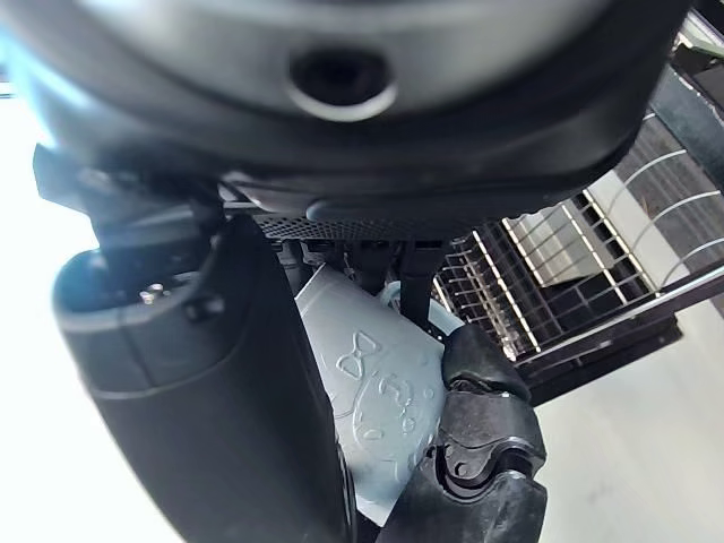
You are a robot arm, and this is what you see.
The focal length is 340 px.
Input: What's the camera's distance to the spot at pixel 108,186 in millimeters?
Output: Roughly 49 mm.
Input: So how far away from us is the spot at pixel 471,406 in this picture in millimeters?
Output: That's 104 mm.
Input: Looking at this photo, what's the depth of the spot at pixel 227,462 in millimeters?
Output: Roughly 57 mm.
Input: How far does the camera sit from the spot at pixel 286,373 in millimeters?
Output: Looks like 61 mm.
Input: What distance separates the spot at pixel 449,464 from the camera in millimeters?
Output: The spot at pixel 449,464 sits about 96 mm away.
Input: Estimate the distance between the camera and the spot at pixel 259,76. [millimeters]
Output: The camera is 41 mm from the spot at pixel 259,76.
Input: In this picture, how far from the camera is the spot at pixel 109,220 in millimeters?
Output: Looks like 49 mm.
